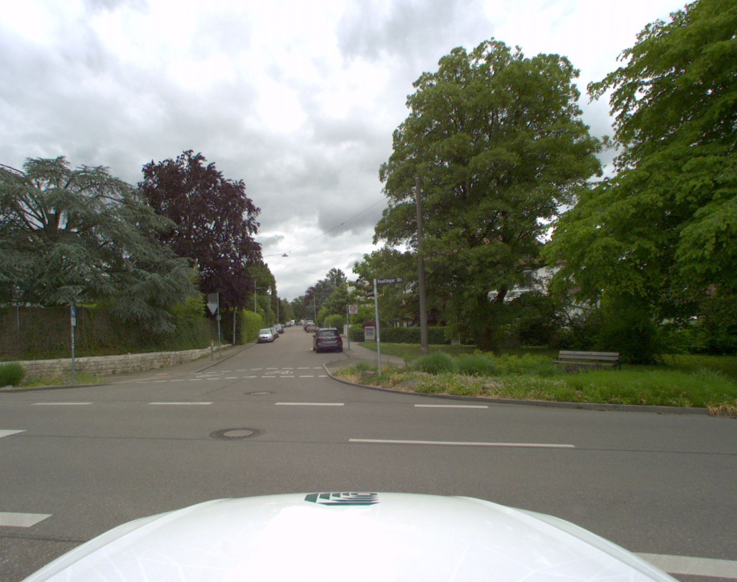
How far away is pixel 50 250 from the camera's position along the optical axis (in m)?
18.0

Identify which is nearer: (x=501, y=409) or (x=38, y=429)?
(x=38, y=429)

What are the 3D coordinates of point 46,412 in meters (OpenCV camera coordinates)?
(-6.80, 2.50, 8.66)

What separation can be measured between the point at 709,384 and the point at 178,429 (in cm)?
1031

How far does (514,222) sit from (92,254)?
1956cm

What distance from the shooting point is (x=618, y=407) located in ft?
29.8

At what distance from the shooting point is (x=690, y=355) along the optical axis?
85.4 feet

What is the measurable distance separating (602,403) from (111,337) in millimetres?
20965

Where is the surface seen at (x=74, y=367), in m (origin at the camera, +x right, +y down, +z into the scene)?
(-13.03, 3.32, 18.39)

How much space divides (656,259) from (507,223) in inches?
313

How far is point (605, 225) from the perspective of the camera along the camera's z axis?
52.7 ft

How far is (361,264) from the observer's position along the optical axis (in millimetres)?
50386

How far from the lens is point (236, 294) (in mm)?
37974

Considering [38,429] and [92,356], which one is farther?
[92,356]

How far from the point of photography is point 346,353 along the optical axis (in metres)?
26.6

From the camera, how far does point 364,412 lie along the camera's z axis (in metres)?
8.39

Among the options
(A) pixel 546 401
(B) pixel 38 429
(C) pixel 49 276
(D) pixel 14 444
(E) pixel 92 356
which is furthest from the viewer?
(E) pixel 92 356

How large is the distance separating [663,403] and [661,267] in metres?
6.97

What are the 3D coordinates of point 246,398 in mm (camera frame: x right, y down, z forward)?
(-2979, 2571, 10381)

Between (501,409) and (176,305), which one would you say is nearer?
(501,409)

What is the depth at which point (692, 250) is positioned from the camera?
11395 millimetres

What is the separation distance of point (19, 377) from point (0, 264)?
5390 millimetres

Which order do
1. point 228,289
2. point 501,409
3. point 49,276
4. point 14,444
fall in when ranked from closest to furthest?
point 14,444
point 501,409
point 49,276
point 228,289
